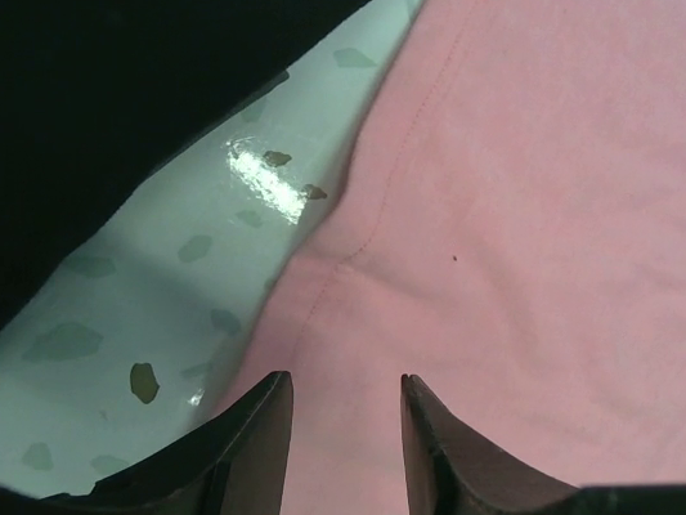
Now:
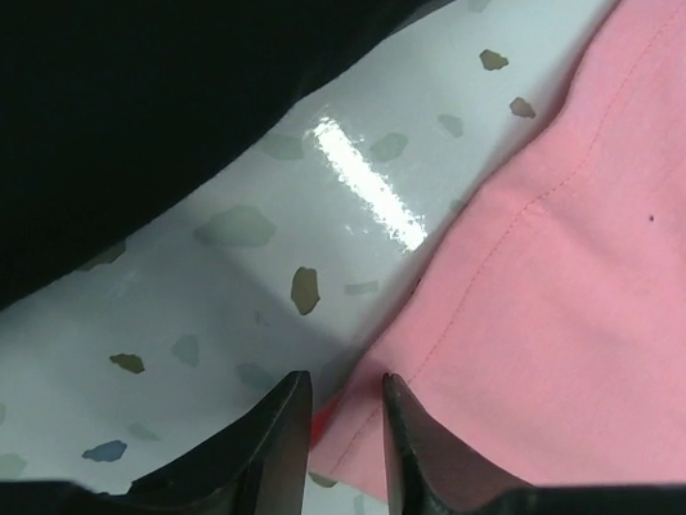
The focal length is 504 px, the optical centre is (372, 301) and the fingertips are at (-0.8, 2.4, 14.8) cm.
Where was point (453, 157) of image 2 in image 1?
[258, 245]
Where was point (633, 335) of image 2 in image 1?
[463, 356]
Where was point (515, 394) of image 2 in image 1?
[364, 427]
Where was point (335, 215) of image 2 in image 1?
[157, 314]
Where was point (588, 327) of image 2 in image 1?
[419, 357]
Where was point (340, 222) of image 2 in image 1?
[164, 318]
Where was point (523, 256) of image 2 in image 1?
[342, 309]
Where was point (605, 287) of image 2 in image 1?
[427, 321]
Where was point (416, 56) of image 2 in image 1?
[204, 166]
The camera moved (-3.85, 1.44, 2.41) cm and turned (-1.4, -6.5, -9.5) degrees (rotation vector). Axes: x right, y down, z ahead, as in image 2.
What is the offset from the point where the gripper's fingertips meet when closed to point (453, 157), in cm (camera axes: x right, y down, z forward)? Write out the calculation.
Same point in image 1: (258, 245)
Lens distortion: small
Without the rotation = (258, 245) rotated by (1.4, 6.5, 9.5) degrees = (328, 221)
Shift in x = 328 - 453 = -125 px
Pixels from centre = 328 - 372 = -44 px
Depth = (focal length * move right - pixels from centre * move ahead) / shift = (504 * (-3.85) - (-44) * 2.41) / (-125) = (-1940.4 - (-106.04)) / (-125) = -1834.36 / (-125) = 14.7 cm
Right of the camera = (x - centre x) * depth / focal length = (453 - 372) * 14.7 / 504 = 2.4 cm
Down from the camera = (y - centre y) * depth / focal length = (157 - 301) * 14.7 / 504 = -4.2 cm
From the fingertips = (right, down, depth) - fingertips = (2.4, -4.2, 14.7) - (-0.8, 2.4, 14.8) = (3.2, -6.6, -0.1) cm
If I closed now, would that point be between the fingertips? no
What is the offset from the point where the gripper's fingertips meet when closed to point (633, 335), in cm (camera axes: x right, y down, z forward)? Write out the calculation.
Same point in image 1: (463, 356)
Lens distortion: small
Without the rotation = (463, 356) rotated by (1.4, 6.5, 9.5) degrees = (513, 364)
Shift in x = 513 - 633 = -120 px
Pixels from centre = 513 - 372 = 141 px
Depth = (focal length * move right - pixels from centre * move ahead) / shift = (504 * (-3.85) - 141 * 2.41) / (-120) = (-1940.4 - 339.81) / (-120) = -2280.21 / (-120) = 19.0 cm
Right of the camera ~ 10.0 cm
Down from the camera ~ 1.3 cm
From the fingertips = (right, down, depth) - fingertips = (10.0, 1.3, 19.0) - (-0.8, 2.4, 14.8) = (10.8, -1.1, 4.2) cm
If I closed now, would that point be between the fingertips? no
